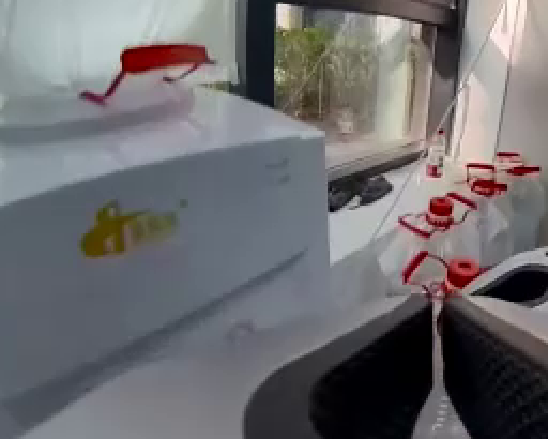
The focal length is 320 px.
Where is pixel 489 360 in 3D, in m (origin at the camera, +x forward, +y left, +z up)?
(0.074, -0.052, -0.042)

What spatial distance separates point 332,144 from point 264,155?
1.034 metres

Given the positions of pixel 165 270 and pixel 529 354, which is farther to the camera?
pixel 165 270

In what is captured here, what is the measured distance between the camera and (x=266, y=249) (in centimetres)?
26.1

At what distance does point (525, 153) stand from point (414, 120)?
576 millimetres

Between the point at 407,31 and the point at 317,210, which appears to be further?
the point at 407,31

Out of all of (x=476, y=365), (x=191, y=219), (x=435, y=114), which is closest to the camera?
(x=476, y=365)

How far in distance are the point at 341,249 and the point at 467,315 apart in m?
0.792

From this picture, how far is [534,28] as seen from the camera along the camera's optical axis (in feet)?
2.526

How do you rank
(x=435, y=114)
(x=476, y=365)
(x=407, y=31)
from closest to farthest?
(x=476, y=365) < (x=407, y=31) < (x=435, y=114)

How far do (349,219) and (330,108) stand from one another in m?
0.423

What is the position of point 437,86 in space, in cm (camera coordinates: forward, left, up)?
(122.9, -69.4, 58.6)

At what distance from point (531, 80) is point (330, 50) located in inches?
31.01

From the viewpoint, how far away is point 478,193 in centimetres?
80.8

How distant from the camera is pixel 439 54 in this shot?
3.807ft

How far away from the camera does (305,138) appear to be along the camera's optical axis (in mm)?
241

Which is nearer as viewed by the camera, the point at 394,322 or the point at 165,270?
the point at 394,322

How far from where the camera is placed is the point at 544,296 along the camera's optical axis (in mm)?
162

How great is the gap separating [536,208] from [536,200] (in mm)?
35

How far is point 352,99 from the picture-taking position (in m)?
1.157

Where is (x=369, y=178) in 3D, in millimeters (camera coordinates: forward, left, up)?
(1169, -340, 143)

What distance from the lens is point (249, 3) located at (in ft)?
2.238

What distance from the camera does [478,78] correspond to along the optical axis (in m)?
1.056
